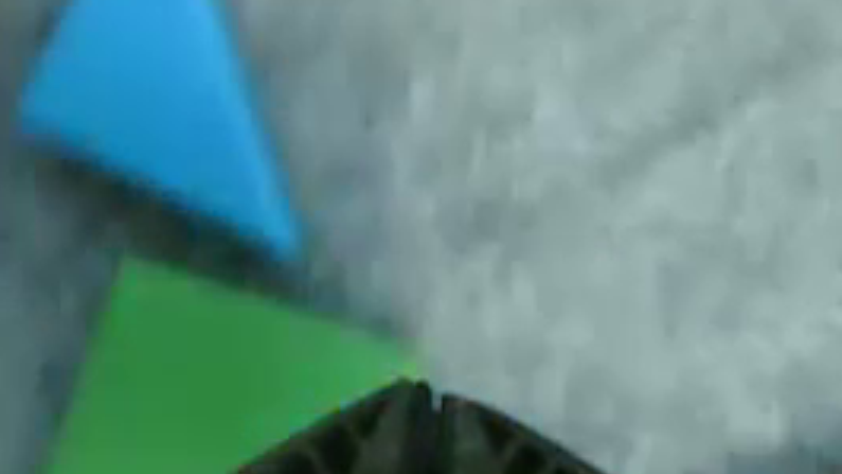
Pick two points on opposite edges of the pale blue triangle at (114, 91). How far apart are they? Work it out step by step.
Actual span ≈ 2.4 cm
Edges: (21, 124), (234, 50)
Span in pixels = sqrt((234 - 21)^2 + (124 - 50)^2) = 225 px
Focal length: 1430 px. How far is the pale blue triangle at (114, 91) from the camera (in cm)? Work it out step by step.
Depth = focal length * actual span / span in pixels = 1430 * 2.4 / 225 = 15.3 cm
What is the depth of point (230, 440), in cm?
15.3
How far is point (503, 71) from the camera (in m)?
0.166
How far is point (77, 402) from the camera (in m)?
0.153
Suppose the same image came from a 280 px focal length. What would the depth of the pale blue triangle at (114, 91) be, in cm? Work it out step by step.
Depth = focal length * actual span / span in pixels = 280 * 2.4 / 225 = 3.0 cm
